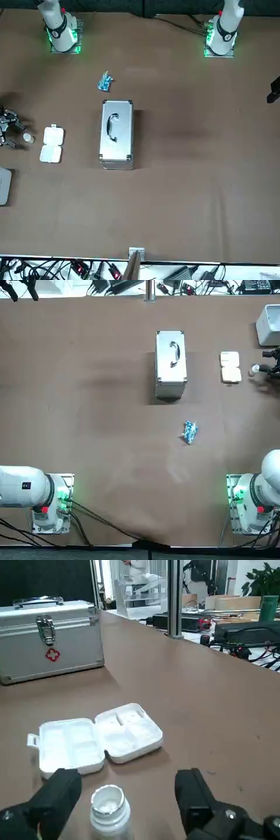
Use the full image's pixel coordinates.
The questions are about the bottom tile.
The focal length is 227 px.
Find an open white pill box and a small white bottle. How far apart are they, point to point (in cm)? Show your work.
Open white pill box: pixel (98, 737), depth ≈ 31.1 cm
Small white bottle: pixel (109, 808), depth ≈ 17.9 cm
Offset in the image plane ≈ 5.1 cm
Depth offset = 31.1 - 17.9 = 13.2 cm
Total distance = √(offset in the image plane² + depth offset²) = √(5.1² + 13.2²) = 14.2 cm
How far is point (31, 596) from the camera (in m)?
1.604
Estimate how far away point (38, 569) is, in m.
1.560
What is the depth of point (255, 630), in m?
0.695
